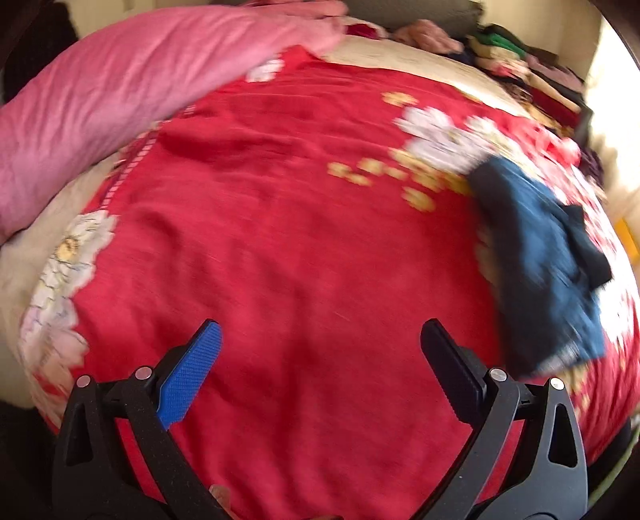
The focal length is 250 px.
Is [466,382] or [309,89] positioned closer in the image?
[466,382]

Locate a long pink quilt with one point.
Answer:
(119, 92)

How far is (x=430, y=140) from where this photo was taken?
9.64 inches

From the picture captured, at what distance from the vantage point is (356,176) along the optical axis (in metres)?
0.21

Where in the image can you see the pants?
(539, 263)

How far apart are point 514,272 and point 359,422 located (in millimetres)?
140

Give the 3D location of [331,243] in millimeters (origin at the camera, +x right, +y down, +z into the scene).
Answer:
(8, -8, 171)

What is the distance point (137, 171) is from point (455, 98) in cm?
52.3

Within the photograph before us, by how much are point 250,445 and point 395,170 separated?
0.24 metres

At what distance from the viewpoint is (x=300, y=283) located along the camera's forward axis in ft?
0.50

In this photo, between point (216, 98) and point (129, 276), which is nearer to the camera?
point (129, 276)

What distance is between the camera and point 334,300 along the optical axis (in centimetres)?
14.7

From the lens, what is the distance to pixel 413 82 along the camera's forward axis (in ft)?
1.19

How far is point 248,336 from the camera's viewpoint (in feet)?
0.43

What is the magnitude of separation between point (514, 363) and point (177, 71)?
0.51 m

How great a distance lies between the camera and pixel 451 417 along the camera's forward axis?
110 mm

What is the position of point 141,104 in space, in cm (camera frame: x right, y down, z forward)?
(-25.3, -21.5, 23.2)

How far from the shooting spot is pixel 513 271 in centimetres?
13.3
